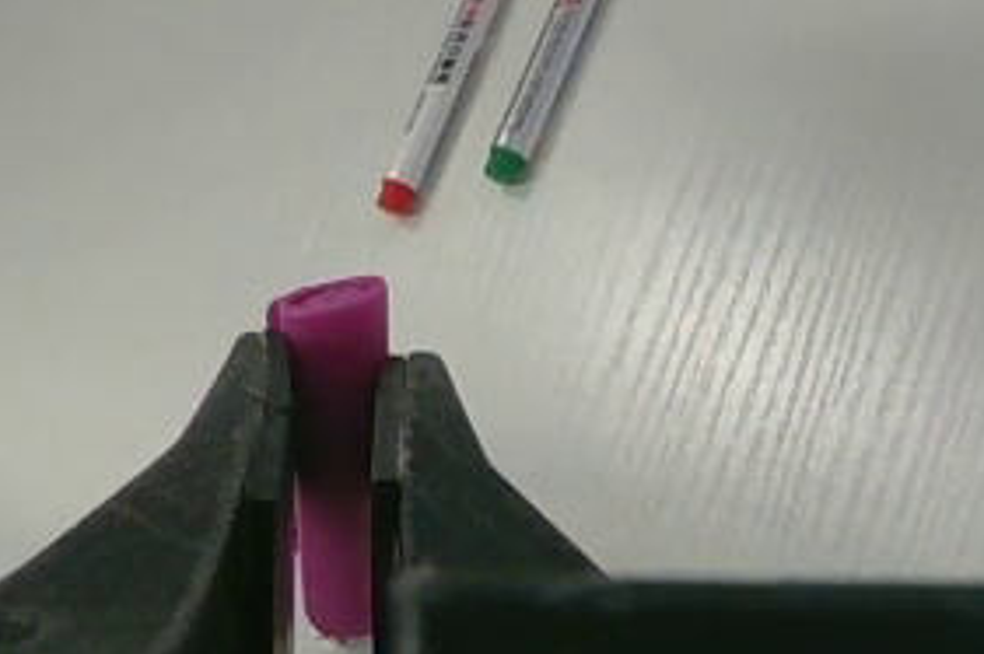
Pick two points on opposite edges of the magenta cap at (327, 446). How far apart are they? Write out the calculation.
Physical size ≈ 3.8 cm
Endpoints: (327, 285), (327, 634)
Size in pixels = 634 − 285 = 349 px
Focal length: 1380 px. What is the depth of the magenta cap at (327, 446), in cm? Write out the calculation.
Depth = focal length × physical size ÷ size in pixels = 1380 × 3.8 ÷ 349 = 15.0 cm
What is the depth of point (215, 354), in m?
0.408
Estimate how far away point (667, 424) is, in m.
0.312
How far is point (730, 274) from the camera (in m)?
0.319
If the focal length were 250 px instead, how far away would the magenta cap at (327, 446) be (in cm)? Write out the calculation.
Depth = focal length × physical size ÷ size in pixels = 250 × 3.8 ÷ 349 = 2.7 cm
